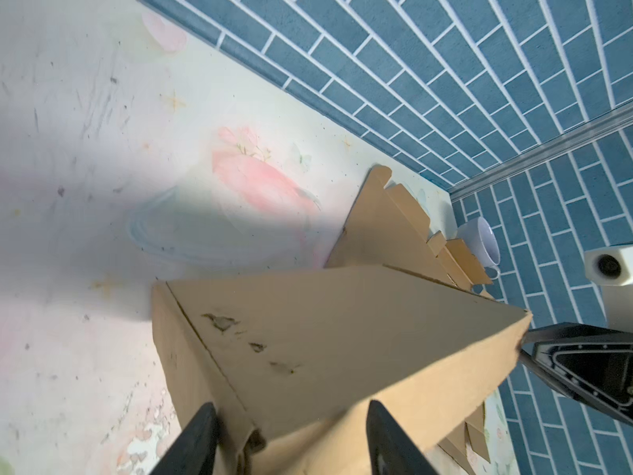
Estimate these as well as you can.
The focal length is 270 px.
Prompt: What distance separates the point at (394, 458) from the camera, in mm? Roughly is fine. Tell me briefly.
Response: Estimated at 66 millimeters.

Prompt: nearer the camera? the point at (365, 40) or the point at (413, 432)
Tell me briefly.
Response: Should be the point at (413, 432).

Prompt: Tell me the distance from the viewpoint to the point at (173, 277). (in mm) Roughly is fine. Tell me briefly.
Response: 253 millimeters from the camera.

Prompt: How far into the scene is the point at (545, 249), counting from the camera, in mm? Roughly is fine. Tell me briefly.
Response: Roughly 741 millimeters from the viewpoint.

